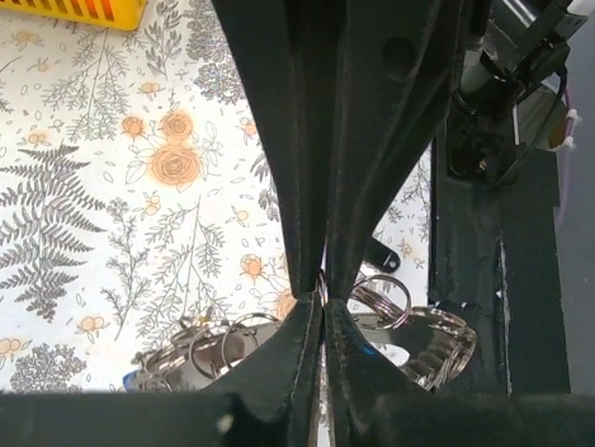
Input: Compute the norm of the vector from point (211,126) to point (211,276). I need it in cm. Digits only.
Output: 14.7
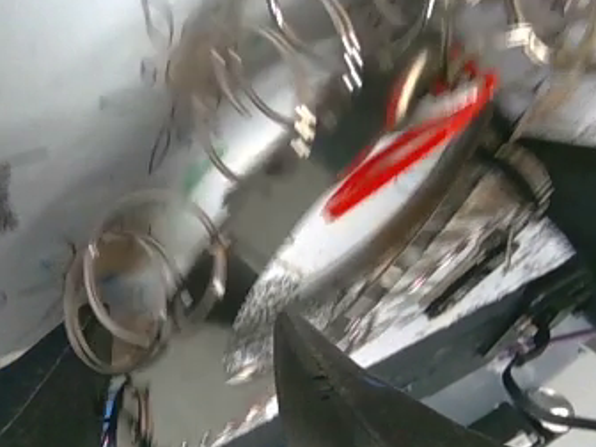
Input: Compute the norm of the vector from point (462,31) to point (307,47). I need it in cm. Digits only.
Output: 4.2
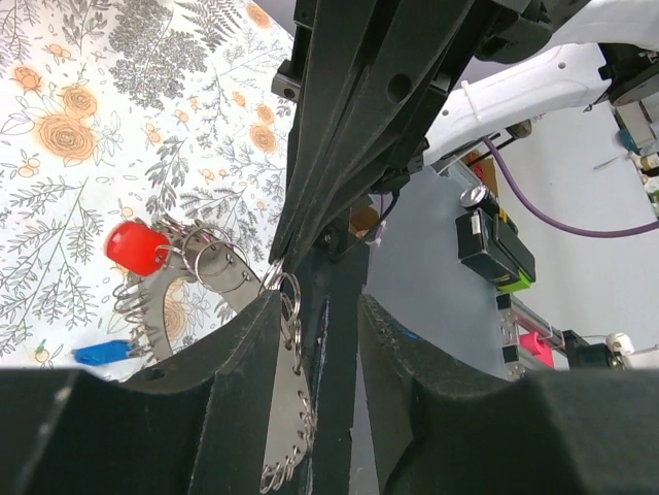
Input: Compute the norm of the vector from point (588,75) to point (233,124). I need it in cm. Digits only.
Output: 37.7
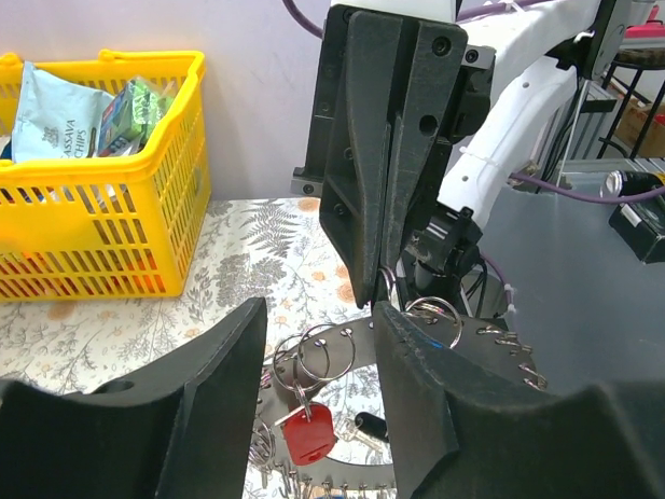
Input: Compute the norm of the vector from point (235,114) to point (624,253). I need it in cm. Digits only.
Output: 65.2
